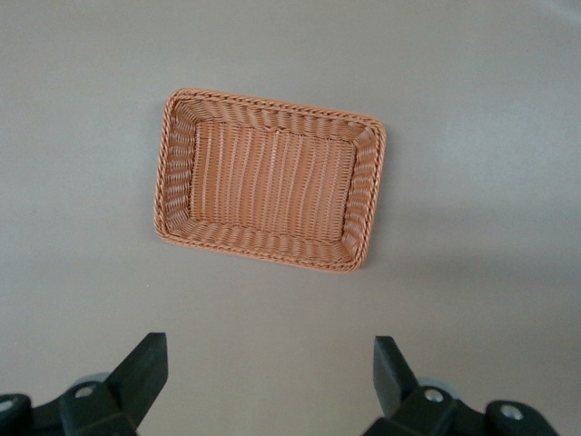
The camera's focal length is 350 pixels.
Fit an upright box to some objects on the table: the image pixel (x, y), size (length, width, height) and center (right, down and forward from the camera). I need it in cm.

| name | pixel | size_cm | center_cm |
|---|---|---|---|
| brown wicker basket | [262, 179] | [34.6, 24.6, 6.0] | [-3.6, -6.0, 58.1] |

